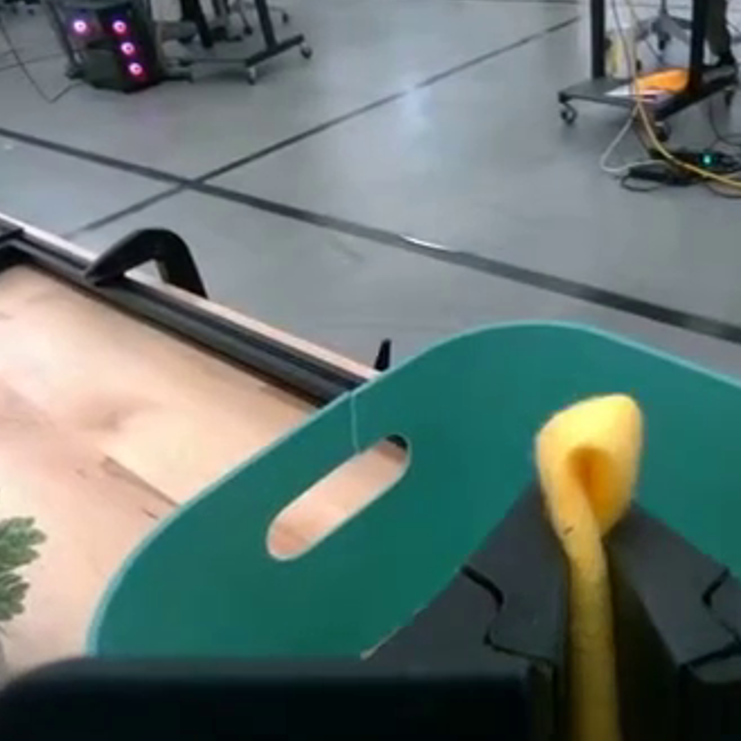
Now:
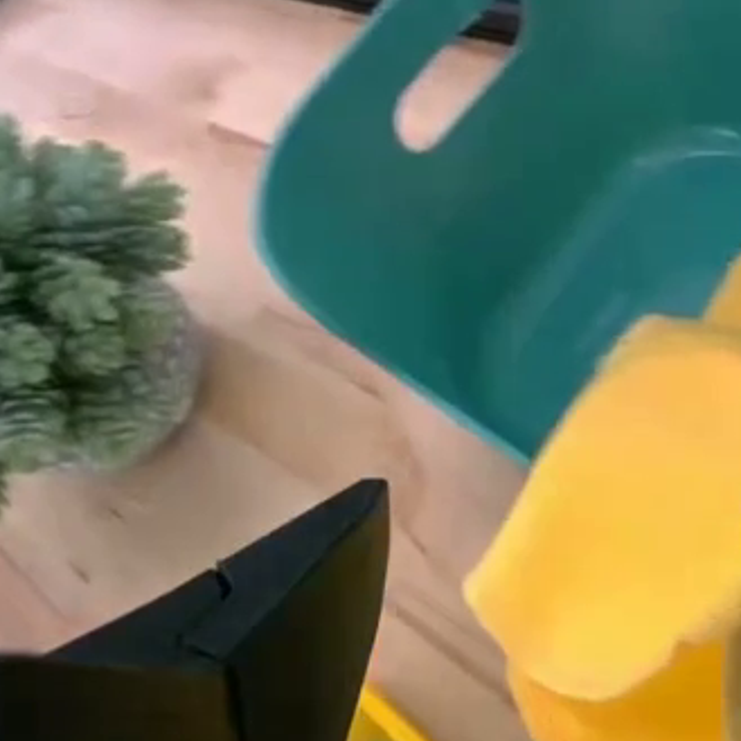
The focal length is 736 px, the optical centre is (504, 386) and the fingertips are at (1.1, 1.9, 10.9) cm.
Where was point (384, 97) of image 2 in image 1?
[261, 509]
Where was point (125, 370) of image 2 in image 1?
out of view
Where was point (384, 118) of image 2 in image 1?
[260, 529]
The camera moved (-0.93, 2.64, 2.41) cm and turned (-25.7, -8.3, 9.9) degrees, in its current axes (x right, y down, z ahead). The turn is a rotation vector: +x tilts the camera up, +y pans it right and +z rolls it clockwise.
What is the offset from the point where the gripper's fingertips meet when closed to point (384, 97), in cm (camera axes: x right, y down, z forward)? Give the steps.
In image 1: (261, 509)
Lens distortion: small
Without the rotation = (261, 509) rotated by (25.7, 8.3, -9.9) degrees = (368, 206)
Disparity in y = 206 - 97 = 109 px
Pixels from centre = 206 - 386 = -180 px
Depth = (focal length · move down - pixels from centre · move ahead) / disparity = (736 · 2.64 - (-180) · 2.41) / 109 = (1943.04 - (-433.8)) / 109 = 2376.84 / 109 = 21.8 cm
Right of the camera = (x - centre x) · depth / focal length = (384 - 504) · 21.8 / 736 = -3.6 cm
Down from the camera = (y - centre y) · depth / focal length = (97 - 386) · 21.8 / 736 = -8.6 cm
From the fingertips = (right, down, depth) - fingertips = (-3.6, -8.6, 21.8) - (1.1, 1.9, 10.9) = (-4.7, -10.5, 10.9) cm
Between the fingers? no
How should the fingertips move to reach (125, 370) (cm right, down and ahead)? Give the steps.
In image 1: out of view, so can't triangulate
Depth by eye ≈ 25.1 cm
Right of the camera = (x - centre x) · depth / focal length = (125 - 504) · 25.1 / 736 = -12.9 cm
Down from the camera = (y - centre y) · depth / focal length = (370 - 386) · 25.1 / 736 = -0.5 cm
From the fingertips = (right, down, depth) - fingertips = (-12.9, -0.5, 25.1) - (1.1, 1.9, 10.9) = (-14.0, -2.4, 14.2) cm
Between the fingers? no
